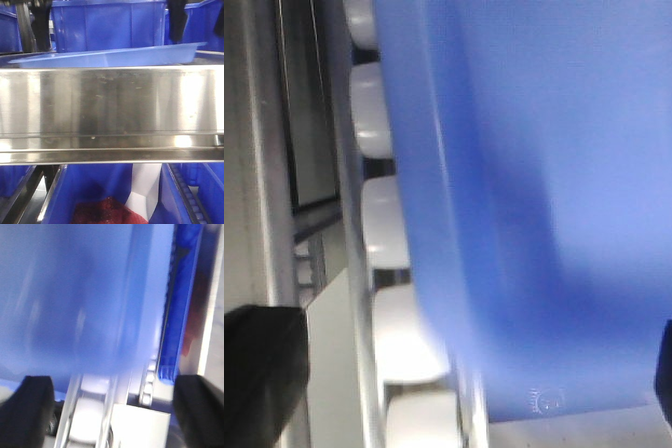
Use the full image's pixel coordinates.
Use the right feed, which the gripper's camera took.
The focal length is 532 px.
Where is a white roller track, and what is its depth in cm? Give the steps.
Position in the image: (407, 344)
Edge pixels: (398, 285), (415, 382)
Size in pixels = sqrt((415 - 398)^2 + (382 - 285)^2) = 98 px
Physical size ≈ 3.9 cm
Distance from the camera = focal length * physical size / size in pixels = 532 * 3.9 / 98 = 21.2 cm
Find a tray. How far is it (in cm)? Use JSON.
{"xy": [597, 173], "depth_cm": 21.7}
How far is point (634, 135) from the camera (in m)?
0.217
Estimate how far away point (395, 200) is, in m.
0.211
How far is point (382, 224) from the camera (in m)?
0.213
